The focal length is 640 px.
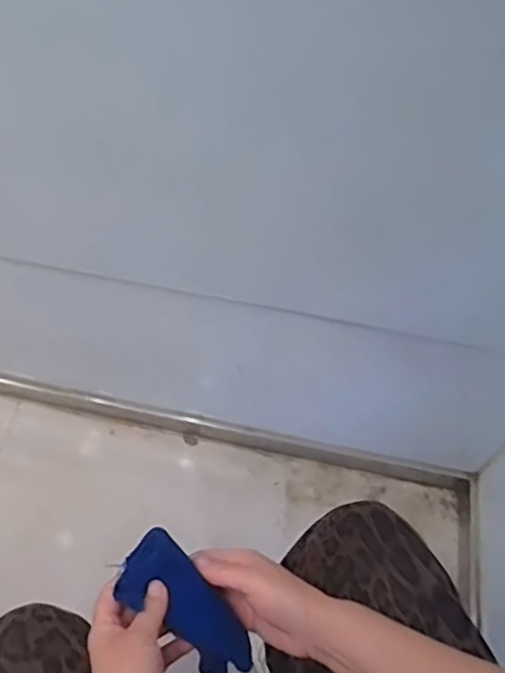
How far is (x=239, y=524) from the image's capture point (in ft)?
3.367

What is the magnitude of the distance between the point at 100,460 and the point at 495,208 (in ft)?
2.277

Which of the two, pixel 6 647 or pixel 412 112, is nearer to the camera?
pixel 6 647

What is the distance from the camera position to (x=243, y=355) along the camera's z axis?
89.1 centimetres

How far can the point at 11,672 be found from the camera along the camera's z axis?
46.3 cm

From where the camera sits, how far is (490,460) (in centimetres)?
100.4

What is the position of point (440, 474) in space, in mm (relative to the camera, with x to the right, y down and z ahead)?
(292, 220, 1047)

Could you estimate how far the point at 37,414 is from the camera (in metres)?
1.033

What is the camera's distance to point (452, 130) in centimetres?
83.4

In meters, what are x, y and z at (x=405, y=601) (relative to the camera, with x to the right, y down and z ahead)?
(0.115, 0.205, 0.505)

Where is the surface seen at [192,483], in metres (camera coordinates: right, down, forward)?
(-0.102, 0.244, 1.046)

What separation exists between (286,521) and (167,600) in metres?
0.565

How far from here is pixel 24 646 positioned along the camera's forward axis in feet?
1.563

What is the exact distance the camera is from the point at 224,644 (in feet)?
1.603

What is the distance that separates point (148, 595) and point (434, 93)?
2.216 ft

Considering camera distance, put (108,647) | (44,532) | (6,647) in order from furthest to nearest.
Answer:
(44,532), (6,647), (108,647)

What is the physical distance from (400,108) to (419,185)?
4.27 inches

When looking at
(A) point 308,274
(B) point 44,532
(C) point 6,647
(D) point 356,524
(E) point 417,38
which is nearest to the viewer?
(C) point 6,647

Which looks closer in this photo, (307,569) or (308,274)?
(307,569)

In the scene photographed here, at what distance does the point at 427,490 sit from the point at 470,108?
57.8 cm

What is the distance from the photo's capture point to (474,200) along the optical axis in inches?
34.06

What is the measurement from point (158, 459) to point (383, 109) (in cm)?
63.0

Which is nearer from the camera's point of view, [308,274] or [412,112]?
[412,112]
